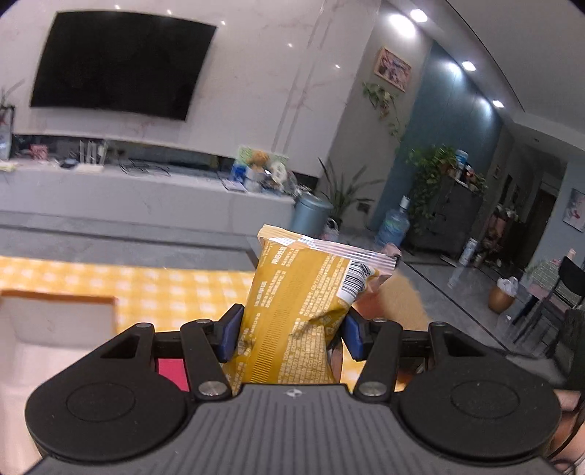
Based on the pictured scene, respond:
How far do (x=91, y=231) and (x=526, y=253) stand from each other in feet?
24.107

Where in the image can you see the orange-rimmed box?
[58,298]

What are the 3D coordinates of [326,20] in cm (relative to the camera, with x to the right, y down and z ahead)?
(25.9, -180.1, 165.4)

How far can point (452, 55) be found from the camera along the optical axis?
225.8 cm

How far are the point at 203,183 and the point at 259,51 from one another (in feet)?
3.482

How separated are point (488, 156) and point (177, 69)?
171.25 inches

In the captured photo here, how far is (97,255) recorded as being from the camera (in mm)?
1177

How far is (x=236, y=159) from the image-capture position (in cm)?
196.5

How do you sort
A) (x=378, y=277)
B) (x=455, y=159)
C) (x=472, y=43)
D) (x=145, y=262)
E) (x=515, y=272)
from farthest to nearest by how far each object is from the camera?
(x=515, y=272) → (x=455, y=159) → (x=472, y=43) → (x=145, y=262) → (x=378, y=277)

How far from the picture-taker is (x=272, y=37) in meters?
1.590

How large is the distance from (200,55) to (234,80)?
0.334 metres

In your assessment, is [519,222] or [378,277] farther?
[519,222]

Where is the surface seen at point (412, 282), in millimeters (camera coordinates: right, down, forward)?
(1028, 336, 2220)

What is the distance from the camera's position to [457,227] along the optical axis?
3.176 meters

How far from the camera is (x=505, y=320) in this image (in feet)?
6.842

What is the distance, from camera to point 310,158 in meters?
2.232

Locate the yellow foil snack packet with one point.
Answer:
(299,292)

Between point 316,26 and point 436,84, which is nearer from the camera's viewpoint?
point 316,26

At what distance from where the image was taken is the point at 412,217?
2.915 meters
